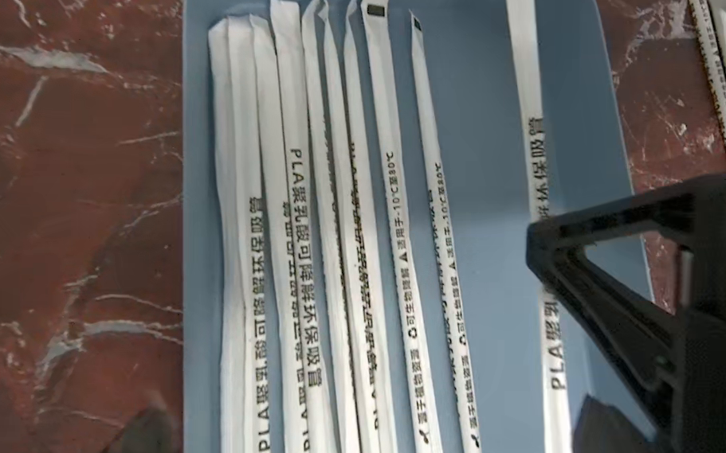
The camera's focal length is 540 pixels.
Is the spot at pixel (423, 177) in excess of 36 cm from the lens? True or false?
false
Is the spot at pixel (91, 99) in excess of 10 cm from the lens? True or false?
true
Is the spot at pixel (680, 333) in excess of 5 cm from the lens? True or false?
true
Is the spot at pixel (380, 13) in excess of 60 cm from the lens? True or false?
false
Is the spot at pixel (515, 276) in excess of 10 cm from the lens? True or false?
true
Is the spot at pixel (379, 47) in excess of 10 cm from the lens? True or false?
true
